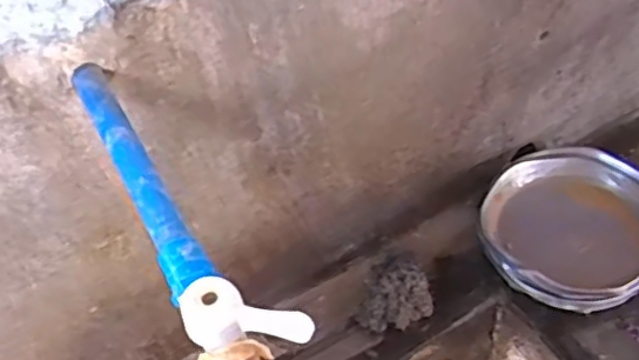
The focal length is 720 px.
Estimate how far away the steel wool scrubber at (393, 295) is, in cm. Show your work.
Opposite edges: (354, 314), (432, 314)
Actual span ≈ 8.6 cm
Span in the image = 432 - 354 = 78 px
Depth = focal length * actual span / span in the image = 720 * 8.6 / 78 = 79.4 cm
